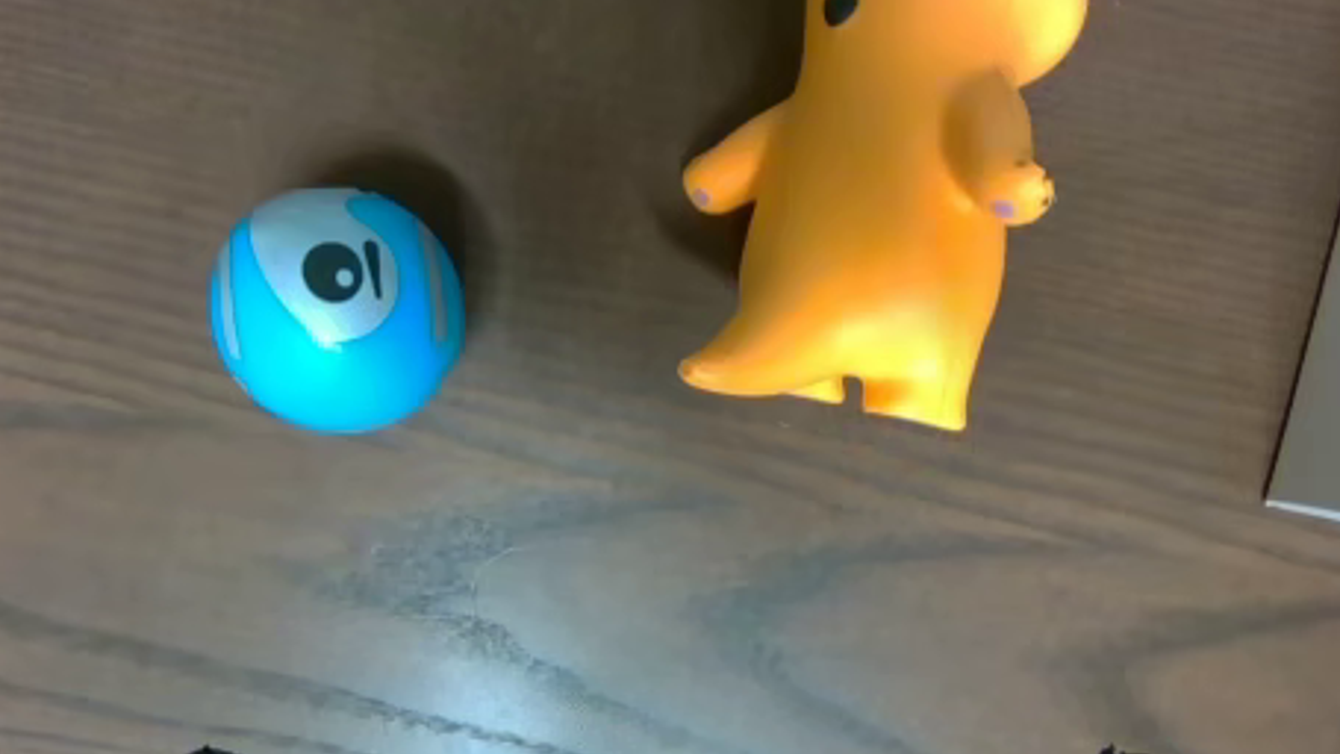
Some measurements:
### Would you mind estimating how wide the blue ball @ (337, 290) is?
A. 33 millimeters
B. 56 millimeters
B

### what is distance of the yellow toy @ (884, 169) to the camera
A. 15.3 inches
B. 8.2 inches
B

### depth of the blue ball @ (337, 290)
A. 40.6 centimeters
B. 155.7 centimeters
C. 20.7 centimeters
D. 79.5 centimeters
C

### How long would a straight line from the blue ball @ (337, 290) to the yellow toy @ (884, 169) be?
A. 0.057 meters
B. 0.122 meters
B

